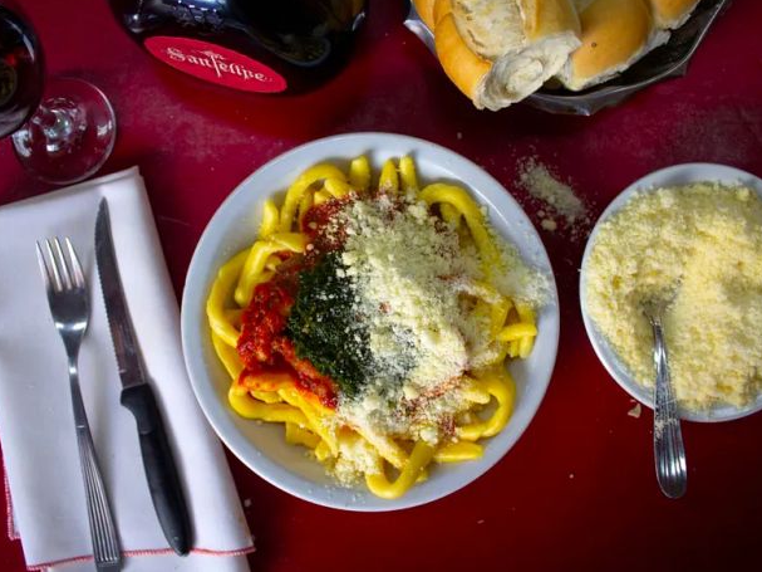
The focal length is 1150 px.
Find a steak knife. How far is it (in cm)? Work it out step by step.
Pixel: (141, 397)
Edges: (101, 201), (181, 553)
Size in pixels = √((181 - 101)² + (553 - 201)²) = 361 px
Real size ≈ 22.4 cm
Depth = focal length · real size / size in pixels = 1150 · 22.4 / 361 = 71.4 cm
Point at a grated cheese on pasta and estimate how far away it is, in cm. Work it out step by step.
Pixel: (414, 313)
Edges: (409, 198), (422, 439)
Size in pixels = √((422 - 409)² + (439 - 198)²) = 241 px
Real size ≈ 14.0 cm
Depth = focal length · real size / size in pixels = 1150 · 14.0 / 241 = 66.8 cm
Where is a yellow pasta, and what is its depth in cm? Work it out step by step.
Pixel: (311, 405)
Edges: (264, 204), (475, 458)
Size in pixels = √((475 - 264)² + (458 - 204)²) = 330 px
Real size ≈ 19.8 cm
Depth = focal length · real size / size in pixels = 1150 · 19.8 / 330 = 69.0 cm
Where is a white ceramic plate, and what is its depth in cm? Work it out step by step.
Pixel: (242, 235)
Edges: (254, 469), (461, 156)
Size in pixels = √((461 - 254)² + (469 - 156)²) = 375 px
Real size ≈ 22.6 cm
Depth = focal length · real size / size in pixels = 1150 · 22.6 / 375 = 69.3 cm
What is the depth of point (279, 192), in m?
0.714
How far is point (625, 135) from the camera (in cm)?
75.3
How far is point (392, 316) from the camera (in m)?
0.662
